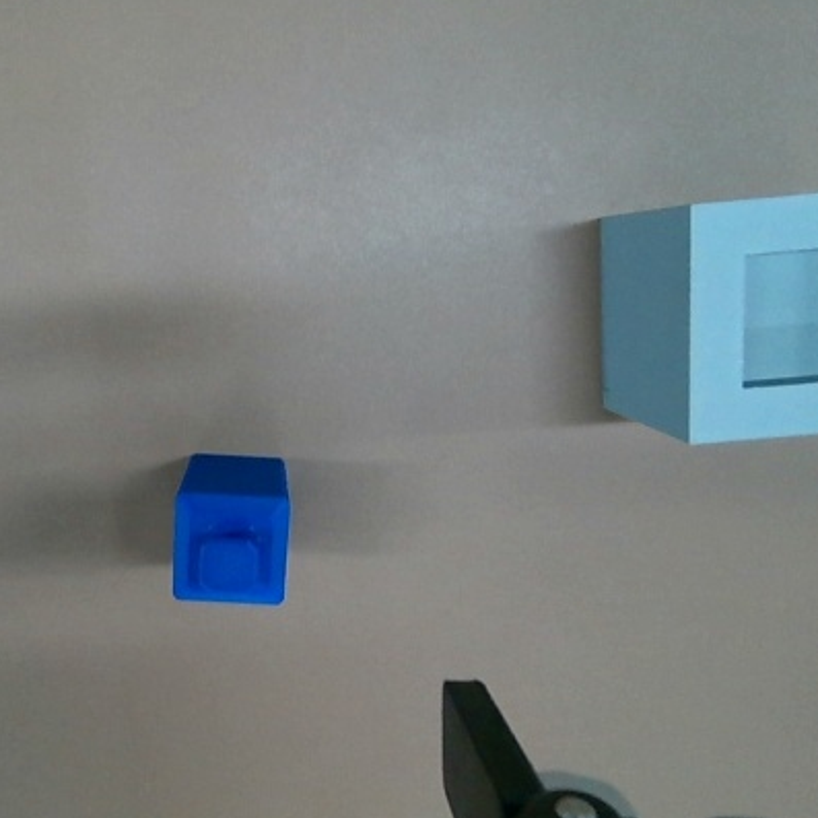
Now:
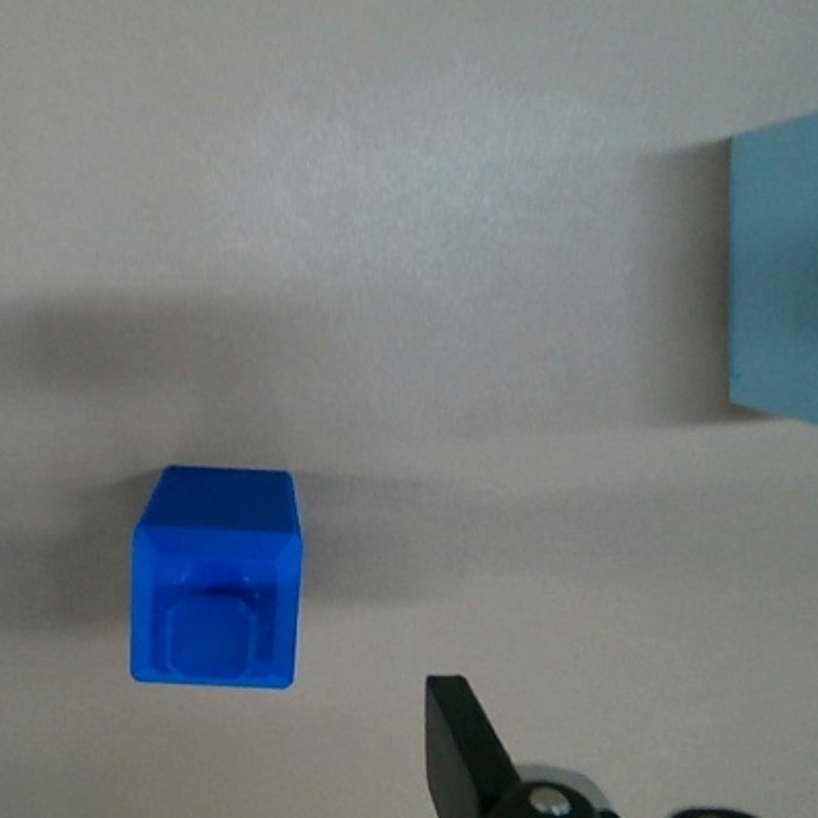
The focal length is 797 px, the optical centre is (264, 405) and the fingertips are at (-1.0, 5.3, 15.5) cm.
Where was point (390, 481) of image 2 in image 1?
[356, 465]
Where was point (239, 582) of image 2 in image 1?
[247, 529]
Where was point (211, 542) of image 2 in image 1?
[229, 504]
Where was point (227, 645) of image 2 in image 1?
[240, 573]
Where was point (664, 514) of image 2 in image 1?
[558, 490]
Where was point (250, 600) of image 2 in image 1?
[255, 542]
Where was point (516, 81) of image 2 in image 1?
[445, 178]
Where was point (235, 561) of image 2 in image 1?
[245, 516]
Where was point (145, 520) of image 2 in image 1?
[183, 489]
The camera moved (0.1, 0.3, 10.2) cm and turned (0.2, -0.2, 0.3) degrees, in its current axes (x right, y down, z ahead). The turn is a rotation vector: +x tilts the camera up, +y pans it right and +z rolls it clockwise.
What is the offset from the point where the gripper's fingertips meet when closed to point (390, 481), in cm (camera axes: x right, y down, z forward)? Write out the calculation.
Match in image 1: (356, 465)
Lens distortion: small
With the camera's turn undone = (356, 465) rotated by (-0.2, 0.2, -0.3) degrees = (359, 467)
Disparity in x = 359 − 390 = -31 px
Pixels from centre = 359 − 264 = 95 px
Depth = (focal length × move right − pixels from centre × move ahead) / disparity = (797 × 0.1 − 95 × 10.2) / (-31) = (79.7 − 969) / (-31) = -889.3 / (-31) = 28.7 cm
Right of the camera = (x − centre x) × depth / focal length = (390 − 264) × 28.7 / 797 = 4.5 cm
Down from the camera = (y − centre y) × depth / focal length = (481 − 405) × 28.7 / 797 = 2.7 cm
Offset = (right, down, depth) − fingertips = (4.5, 2.7, 28.7) − (-1.0, 5.3, 15.5) = (5.5, -2.6, 13.2) cm
Between the fingers? no
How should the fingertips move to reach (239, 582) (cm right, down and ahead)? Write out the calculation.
Match in image 1: (247, 529)
Lens distortion: small
With the camera's turn undone = (247, 529) rotated by (-0.2, 0.2, -0.3) degrees = (250, 532)
Disparity in y = 532 − 582 = -50 px
Pixels from centre = 532 − 405 = 127 px
Depth = (focal length × move down − pixels from centre × move ahead) / disparity = (797 × 0.3 − 127 × 10.2) / (-50) = (239.1 − 1295.4) / (-50) = -1056.3 / (-50) = 21.1 cm
Right of the camera = (x − centre x) × depth / focal length = (239 − 264) × 21.1 / 797 = -0.7 cm
Down from the camera = (y − centre y) × depth / focal length = (582 − 405) × 21.1 / 797 = 4.7 cm
Offset = (right, down, depth) − fingertips = (-0.7, 4.7, 21.1) − (-1.0, 5.3, 15.5) = (0.3, -0.6, 5.6) cm
Between the fingers? no
